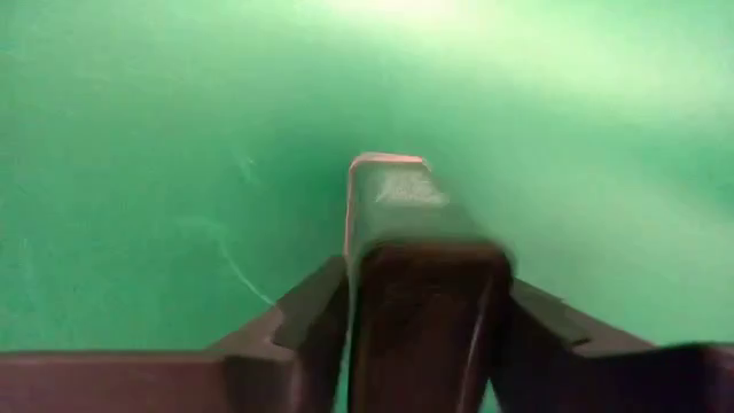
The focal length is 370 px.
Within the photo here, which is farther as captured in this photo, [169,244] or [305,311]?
[169,244]

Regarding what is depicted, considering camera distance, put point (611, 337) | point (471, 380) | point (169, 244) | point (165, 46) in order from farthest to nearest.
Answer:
point (169, 244), point (165, 46), point (471, 380), point (611, 337)

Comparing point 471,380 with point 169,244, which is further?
point 169,244

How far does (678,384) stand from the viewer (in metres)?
0.040

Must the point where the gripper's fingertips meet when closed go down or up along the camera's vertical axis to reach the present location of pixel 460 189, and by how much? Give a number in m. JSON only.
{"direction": "up", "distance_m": 0.026}

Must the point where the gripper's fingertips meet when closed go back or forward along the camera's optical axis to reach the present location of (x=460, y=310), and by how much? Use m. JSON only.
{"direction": "back", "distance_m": 0.034}

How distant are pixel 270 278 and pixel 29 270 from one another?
9.9 centimetres

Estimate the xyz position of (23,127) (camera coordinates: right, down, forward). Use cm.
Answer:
(-12.6, -3.0, 13.4)

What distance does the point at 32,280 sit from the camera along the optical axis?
15.5 cm

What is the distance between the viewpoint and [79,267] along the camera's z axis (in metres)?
0.154

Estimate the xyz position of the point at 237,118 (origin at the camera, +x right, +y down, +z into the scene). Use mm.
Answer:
(-49, -34, 138)

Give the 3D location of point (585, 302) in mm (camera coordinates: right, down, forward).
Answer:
(103, 45, 177)

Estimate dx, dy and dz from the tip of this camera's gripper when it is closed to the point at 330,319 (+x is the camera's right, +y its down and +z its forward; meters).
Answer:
(-0.019, 0.005, -0.031)

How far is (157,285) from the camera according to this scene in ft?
0.522

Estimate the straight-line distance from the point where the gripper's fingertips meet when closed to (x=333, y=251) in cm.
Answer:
5.7

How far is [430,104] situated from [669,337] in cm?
17.4

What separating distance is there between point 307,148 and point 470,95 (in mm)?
65

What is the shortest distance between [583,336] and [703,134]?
0.147 meters

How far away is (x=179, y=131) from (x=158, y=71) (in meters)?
0.021

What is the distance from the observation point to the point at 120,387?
3.5 centimetres

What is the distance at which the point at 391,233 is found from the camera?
2.94 inches

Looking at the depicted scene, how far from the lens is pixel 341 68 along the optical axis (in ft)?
0.441

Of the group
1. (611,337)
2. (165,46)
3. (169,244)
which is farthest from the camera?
(169,244)

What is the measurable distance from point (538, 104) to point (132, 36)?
5.86 inches

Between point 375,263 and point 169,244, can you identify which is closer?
point 375,263

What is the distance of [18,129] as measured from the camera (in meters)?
0.134

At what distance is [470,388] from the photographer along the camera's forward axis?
0.083m
